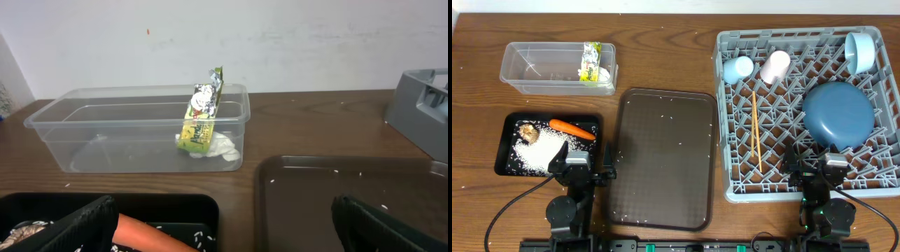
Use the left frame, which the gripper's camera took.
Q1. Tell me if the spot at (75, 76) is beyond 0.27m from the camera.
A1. Yes

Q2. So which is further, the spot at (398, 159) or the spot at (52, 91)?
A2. The spot at (52, 91)

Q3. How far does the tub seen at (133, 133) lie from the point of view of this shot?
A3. 0.31m

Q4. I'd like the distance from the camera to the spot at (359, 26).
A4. 0.53m

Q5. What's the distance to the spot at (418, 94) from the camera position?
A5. 0.39m

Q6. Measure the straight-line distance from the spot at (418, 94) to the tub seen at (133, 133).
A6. 0.47m

